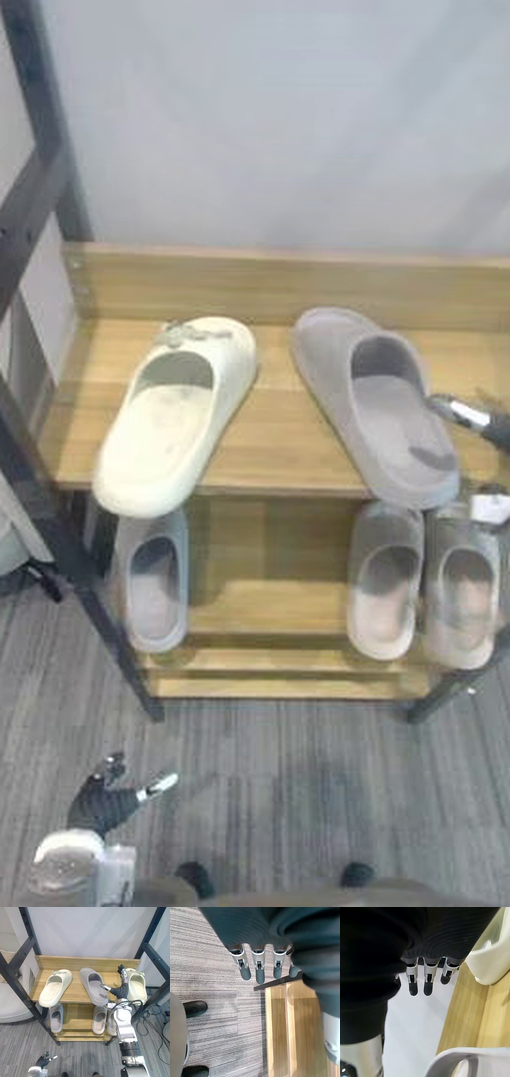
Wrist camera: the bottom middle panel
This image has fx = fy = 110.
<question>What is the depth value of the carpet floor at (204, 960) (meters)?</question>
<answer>0.532 meters</answer>
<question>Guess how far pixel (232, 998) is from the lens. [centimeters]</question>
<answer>56.6 centimeters</answer>
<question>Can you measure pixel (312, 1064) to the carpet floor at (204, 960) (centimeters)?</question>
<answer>62.0 centimeters</answer>
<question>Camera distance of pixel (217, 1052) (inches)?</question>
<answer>20.6 inches</answer>
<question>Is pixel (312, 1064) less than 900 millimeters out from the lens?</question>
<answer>Yes</answer>
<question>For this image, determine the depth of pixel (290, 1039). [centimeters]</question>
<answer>37.1 centimeters</answer>
